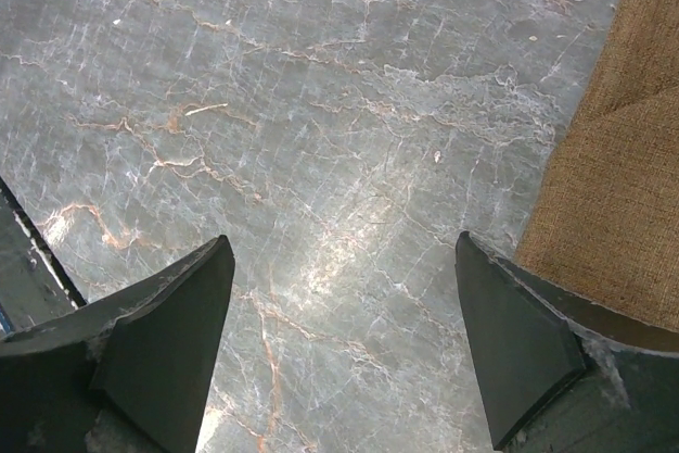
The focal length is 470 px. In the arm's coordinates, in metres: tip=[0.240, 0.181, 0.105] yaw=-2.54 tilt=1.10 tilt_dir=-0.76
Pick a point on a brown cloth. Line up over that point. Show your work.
Brown cloth: at (677, 178)
Going straight down, the gripper lands at: (416, 257)
Offset right in the picture ≈ 0.109 m
Offset up in the picture ≈ 0.027 m
Picture right, in the arm's axes = (cos(yaw), sin(yaw)) = (cos(-2.54), sin(-2.54)) = (-0.824, -0.566)
Picture up, in the arm's axes = (-sin(yaw), cos(yaw)) = (0.566, -0.824)
Move = offset right × picture right + offset up × picture up = 0.109 × (-0.824, -0.566) + 0.027 × (0.566, -0.824) = (-0.075, -0.084) m
Goal = tip + move = (0.240, 0.181) + (-0.075, -0.084) = (0.165, 0.097) m
Distance to move = √((-0.075)² + (-0.084)²) = 0.113 m
Lined up before the move (within 0.02 m)? 0.113 ≥ 0.02, so no
